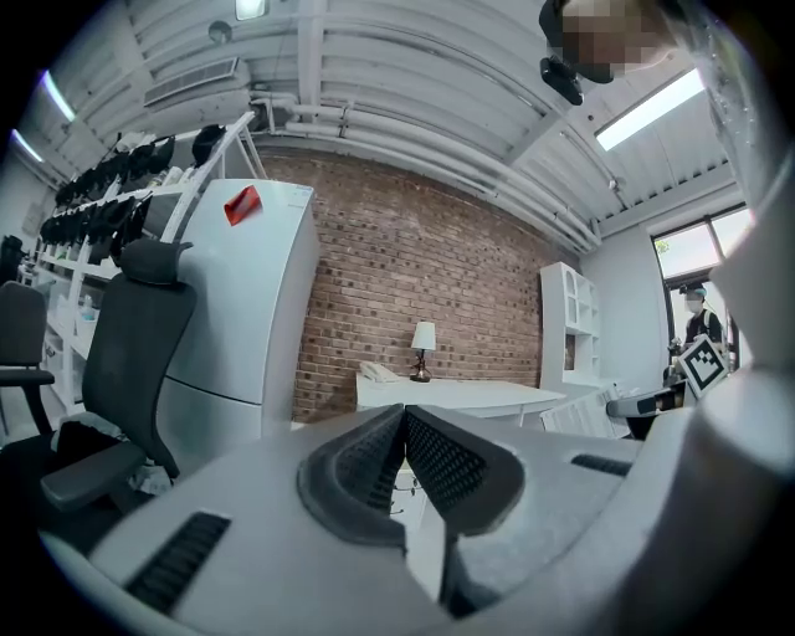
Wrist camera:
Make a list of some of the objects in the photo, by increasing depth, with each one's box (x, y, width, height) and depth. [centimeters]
1. red object: [224, 185, 38, 41], 53.5 cm
2. white telephone: [360, 361, 41, 22], 96.6 cm
3. table lamp: [410, 322, 26, 61], 114.0 cm

